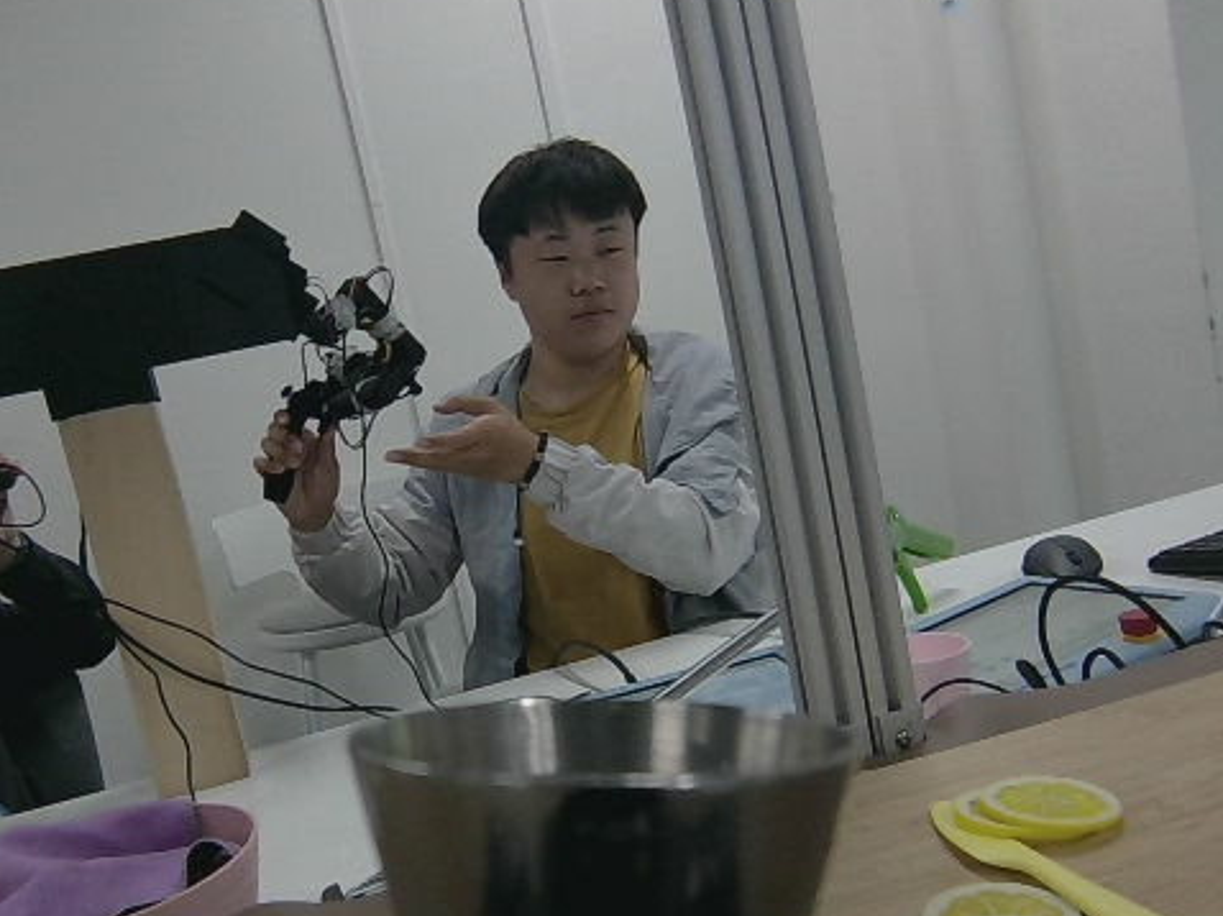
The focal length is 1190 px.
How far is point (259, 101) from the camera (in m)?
2.440
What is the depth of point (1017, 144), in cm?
250.8
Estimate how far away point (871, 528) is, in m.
0.651
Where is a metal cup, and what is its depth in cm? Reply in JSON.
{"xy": [605, 866], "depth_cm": 18.6}
